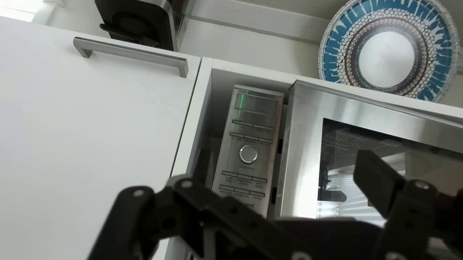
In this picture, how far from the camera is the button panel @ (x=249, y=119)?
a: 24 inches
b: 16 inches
b: 16 inches
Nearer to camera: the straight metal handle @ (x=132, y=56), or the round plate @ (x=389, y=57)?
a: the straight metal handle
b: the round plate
a: the straight metal handle
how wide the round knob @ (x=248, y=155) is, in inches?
1 inch.
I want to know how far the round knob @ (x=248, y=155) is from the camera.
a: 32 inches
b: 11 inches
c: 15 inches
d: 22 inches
c: 15 inches
